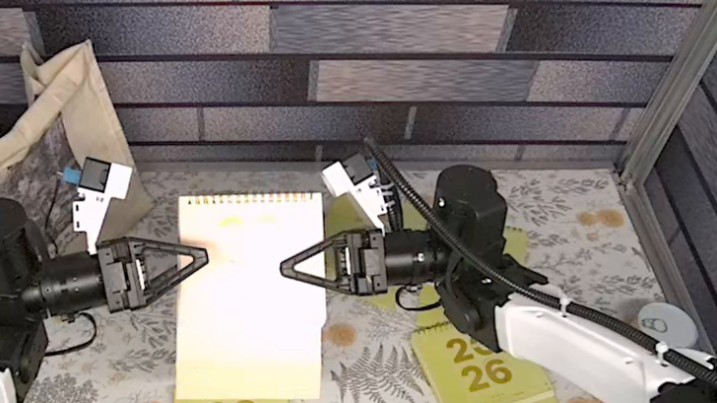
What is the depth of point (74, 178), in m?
0.684
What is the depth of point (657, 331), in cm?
96.7
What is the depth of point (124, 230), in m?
1.152
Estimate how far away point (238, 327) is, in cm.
73.8
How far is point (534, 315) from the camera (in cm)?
62.1
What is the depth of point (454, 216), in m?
0.683
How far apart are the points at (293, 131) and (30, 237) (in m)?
0.680
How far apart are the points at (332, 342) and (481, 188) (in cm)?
40.8
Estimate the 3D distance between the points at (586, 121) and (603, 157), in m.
0.097
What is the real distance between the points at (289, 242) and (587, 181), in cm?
72.0
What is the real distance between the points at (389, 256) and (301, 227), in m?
0.094
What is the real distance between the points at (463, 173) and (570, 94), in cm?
59.2
